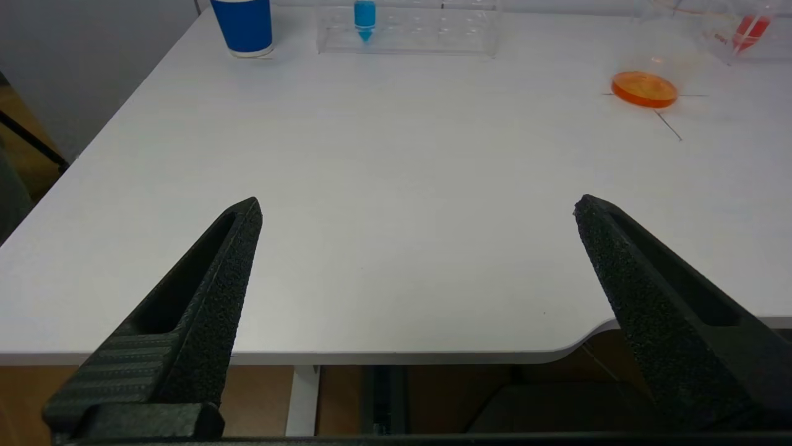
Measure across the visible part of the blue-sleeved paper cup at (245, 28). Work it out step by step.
Actual size ≈ 6.0 cm
Edges: (221, 28), (271, 28)
Size in pixels = 271 - 221 = 50 px
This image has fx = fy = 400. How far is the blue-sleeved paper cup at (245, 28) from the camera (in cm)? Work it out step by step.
Distance from the camera = focal length × actual size / size in pixels = 400 × 6.0 / 50 = 48.0 cm
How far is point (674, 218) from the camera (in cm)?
33.5
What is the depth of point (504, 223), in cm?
32.5
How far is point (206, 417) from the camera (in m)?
0.061
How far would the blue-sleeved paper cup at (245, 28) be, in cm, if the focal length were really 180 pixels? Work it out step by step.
Distance from the camera = focal length × actual size / size in pixels = 180 × 6.0 / 50 = 21.6 cm
